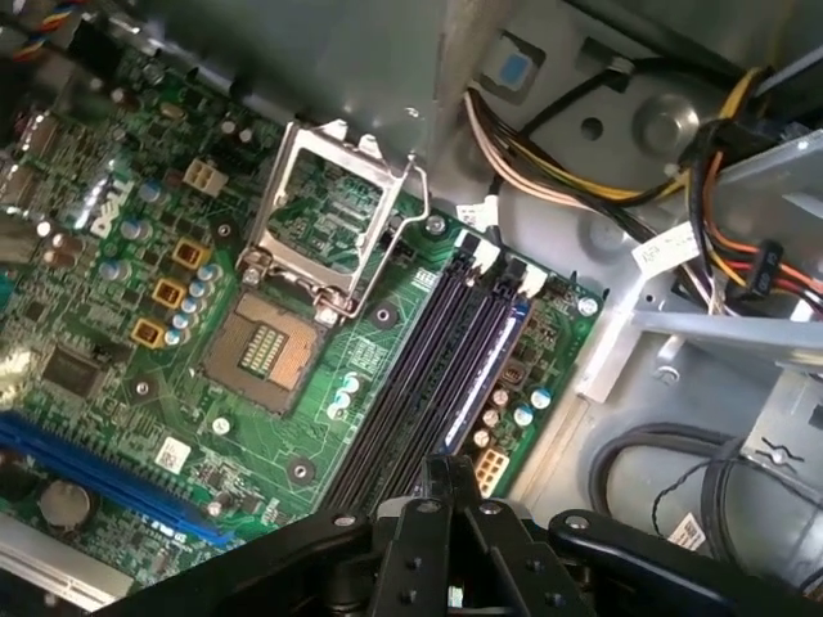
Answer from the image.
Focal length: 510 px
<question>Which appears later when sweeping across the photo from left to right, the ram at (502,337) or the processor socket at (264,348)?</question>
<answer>The ram.</answer>
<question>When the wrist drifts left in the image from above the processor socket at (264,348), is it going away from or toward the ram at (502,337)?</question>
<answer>Away from.</answer>
